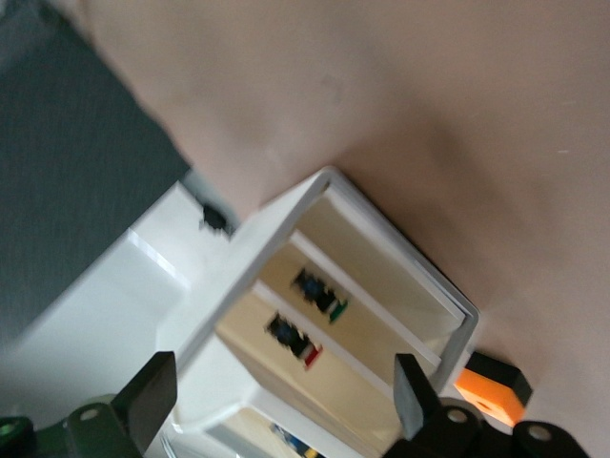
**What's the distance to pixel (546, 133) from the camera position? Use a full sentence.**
Measured from the camera, pixel (546, 133) is 22.9 cm away.

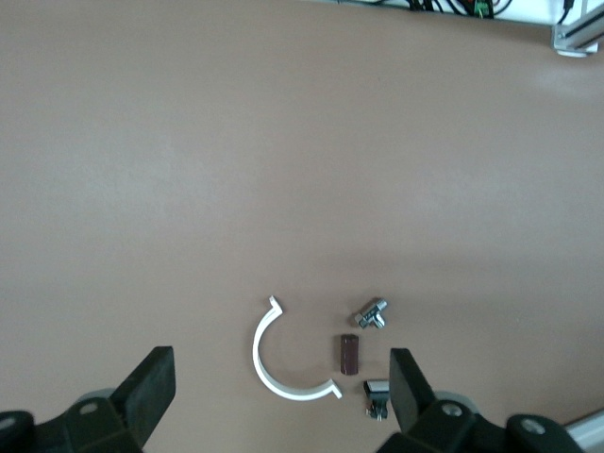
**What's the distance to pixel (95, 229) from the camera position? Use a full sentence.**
Measured from the camera, pixel (95, 229) is 57.4 cm away.

